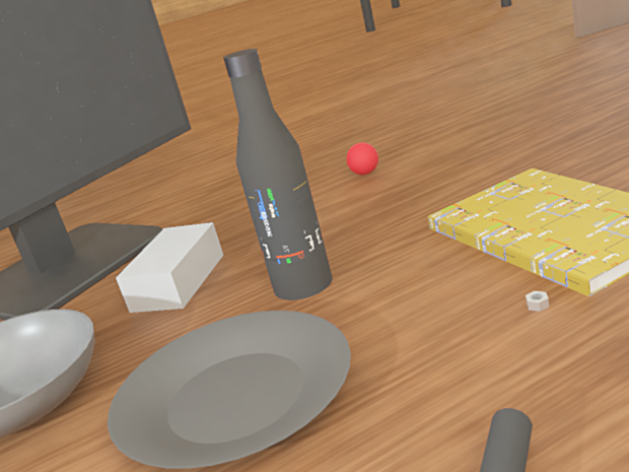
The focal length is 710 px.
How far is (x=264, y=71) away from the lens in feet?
5.96

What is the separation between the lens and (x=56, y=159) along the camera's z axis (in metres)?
0.86

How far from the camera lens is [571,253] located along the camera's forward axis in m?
0.60

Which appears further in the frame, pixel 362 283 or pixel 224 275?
pixel 224 275

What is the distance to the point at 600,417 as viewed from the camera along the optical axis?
0.44m

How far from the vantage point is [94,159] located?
910mm

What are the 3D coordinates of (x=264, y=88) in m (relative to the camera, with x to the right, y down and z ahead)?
(-0.044, -0.128, 0.615)

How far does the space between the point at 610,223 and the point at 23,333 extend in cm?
55.4

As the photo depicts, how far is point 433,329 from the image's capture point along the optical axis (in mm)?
576

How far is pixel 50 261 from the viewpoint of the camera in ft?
2.87

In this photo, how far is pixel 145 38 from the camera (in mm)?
970

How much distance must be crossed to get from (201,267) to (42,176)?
0.806 ft

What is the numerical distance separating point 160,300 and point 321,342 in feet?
0.72

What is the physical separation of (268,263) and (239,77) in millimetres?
176

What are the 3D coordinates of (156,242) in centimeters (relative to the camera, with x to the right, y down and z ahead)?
(-17.4, 0.7, 78.3)
